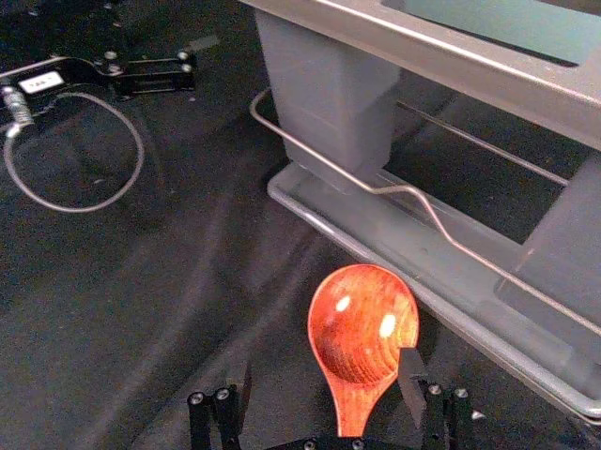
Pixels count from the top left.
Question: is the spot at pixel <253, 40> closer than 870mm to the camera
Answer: yes

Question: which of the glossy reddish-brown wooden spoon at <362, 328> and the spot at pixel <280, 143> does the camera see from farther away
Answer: The spot at pixel <280, 143>.

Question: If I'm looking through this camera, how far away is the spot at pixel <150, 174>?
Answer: The camera is 308mm from the spot at pixel <150, 174>.

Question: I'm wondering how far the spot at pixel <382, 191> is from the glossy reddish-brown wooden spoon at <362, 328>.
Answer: Close to 82mm.

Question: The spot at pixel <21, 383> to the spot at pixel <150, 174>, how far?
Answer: Roughly 170mm in a straight line.

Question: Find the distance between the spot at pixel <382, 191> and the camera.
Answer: That's 173mm.

